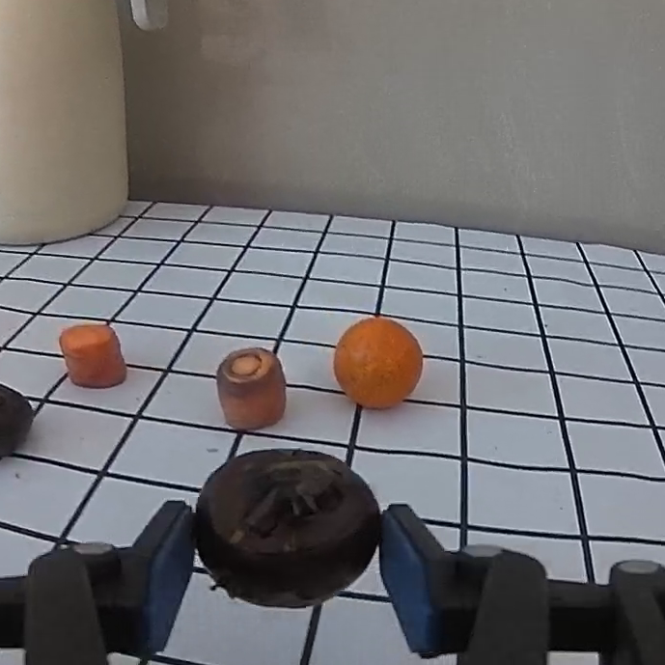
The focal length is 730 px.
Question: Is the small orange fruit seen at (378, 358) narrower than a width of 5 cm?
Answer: yep

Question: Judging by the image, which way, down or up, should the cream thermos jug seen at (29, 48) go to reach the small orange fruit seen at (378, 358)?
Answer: down

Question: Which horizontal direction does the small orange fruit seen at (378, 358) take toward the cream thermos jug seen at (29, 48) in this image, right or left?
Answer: left

